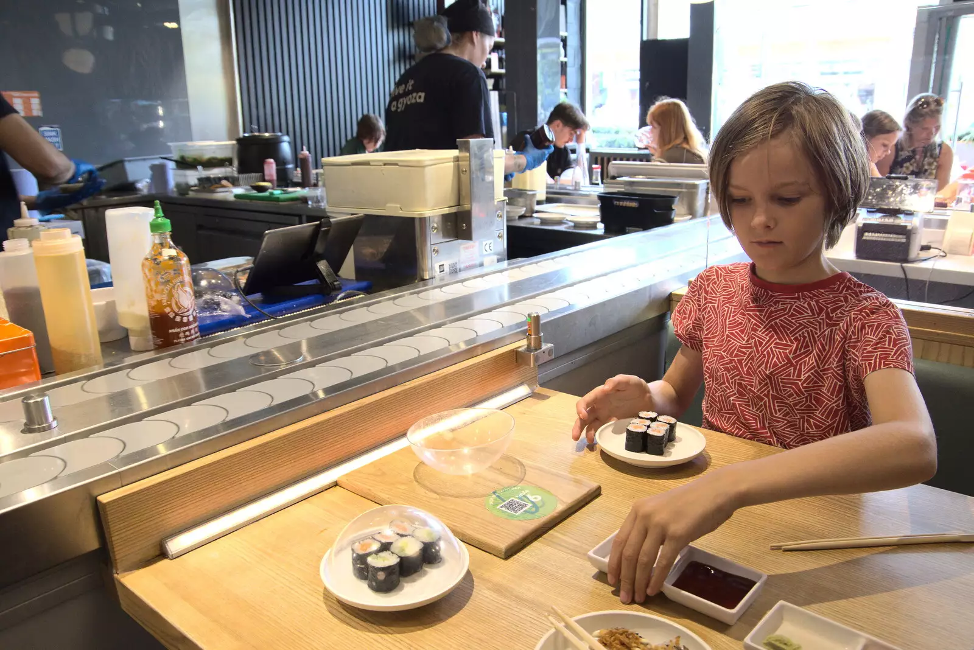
Q: How far away from the viewer does the white round plate at pixel 410,585 sit? Roughly is fine.
A: That's 95 centimeters.
Q: From the camera's point of view, which is nearer: the chopstick at pixel 862,538 or the white plastic box at pixel 402,182?
A: The nearer one is the chopstick.
Q: So how far is the small rectangular dish at pixel 686,596 from the plastic sauce bottle at pixel 168,288? Roughly is fine.
A: Just about 82 centimeters.
Q: Which is nearer to us in this shot, the plastic sauce bottle at pixel 168,288 or the small rectangular dish at pixel 686,596?
A: The small rectangular dish.
Q: Give me the direct distance from the chopstick at pixel 862,538 to the spot at 759,224. Roughly is fine.
A: About 39 centimeters apart.
Q: distance from camera to the spot at 849,327? Roughly is fine.
A: The camera is 124 centimeters from the spot at 849,327.
Q: Please tell me the depth of the spot at 527,557 as seen from the camera. Roughly is fine.
A: It's roughly 102 centimeters from the lens.
